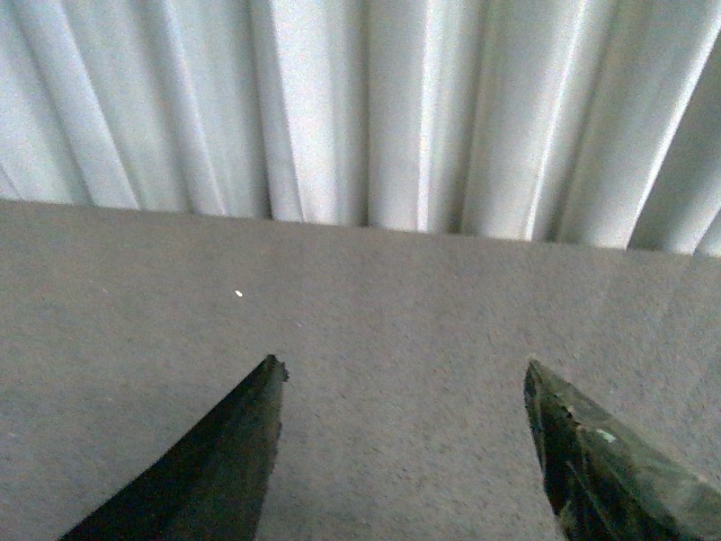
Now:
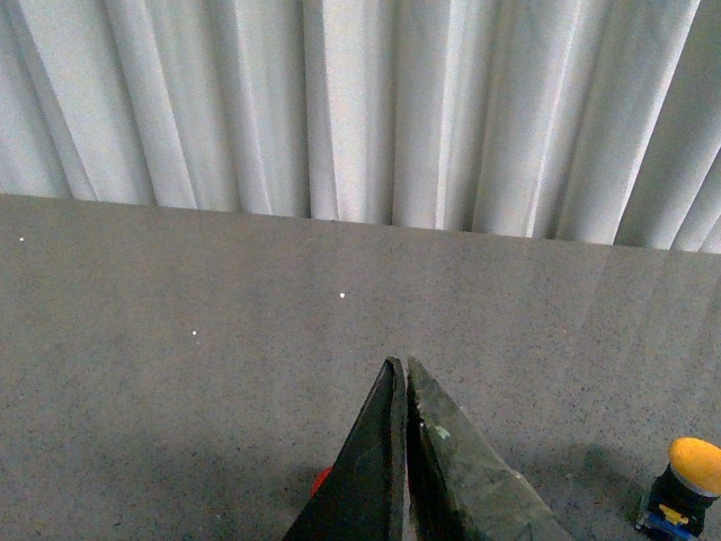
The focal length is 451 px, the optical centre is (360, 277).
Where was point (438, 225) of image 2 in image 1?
[421, 227]
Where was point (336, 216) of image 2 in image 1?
[301, 218]
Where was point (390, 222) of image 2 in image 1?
[365, 223]
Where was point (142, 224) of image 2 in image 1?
[72, 230]
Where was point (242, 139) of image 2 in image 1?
[184, 130]
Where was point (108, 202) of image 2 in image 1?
[37, 202]
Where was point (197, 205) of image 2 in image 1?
[139, 205]
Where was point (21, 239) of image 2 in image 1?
out of view
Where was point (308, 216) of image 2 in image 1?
[268, 218]
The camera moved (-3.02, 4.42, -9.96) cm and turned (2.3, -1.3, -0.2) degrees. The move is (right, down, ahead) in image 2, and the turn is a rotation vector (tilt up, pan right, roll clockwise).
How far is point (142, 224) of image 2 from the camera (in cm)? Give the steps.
In image 1: (72, 230)
Lens distortion: small
Corrected for the turn = (72, 230) rotated by (-2.3, 1.3, 0.2) degrees = (87, 248)
Parallax in x = 87 - 142 = -55 px
Pixels from centre = 87 - 360 = -273 px
Depth = (focal length * move right - pixels from centre * move ahead) / parallax = (451 * (-3.02) - (-273) * (-9.96)) / (-55) = (-1362.02 - 2719.08) / (-55) = -4081.1 / (-55) = 74.2 cm
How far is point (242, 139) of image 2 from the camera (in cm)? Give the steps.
In image 1: (184, 130)
Lens distortion: small
Corrected for the turn = (184, 130) rotated by (-2.3, 1.3, 0.2) degrees = (198, 150)
Parallax in x = 198 - 242 = -44 px
Pixels from centre = 198 - 360 = -162 px
Depth = (focal length * move right - pixels from centre * move ahead) / parallax = (451 * (-3.02) - (-162) * (-9.96)) / (-44) = (-1362.02 - 1613.52) / (-44) = -2975.54 / (-44) = 67.6 cm
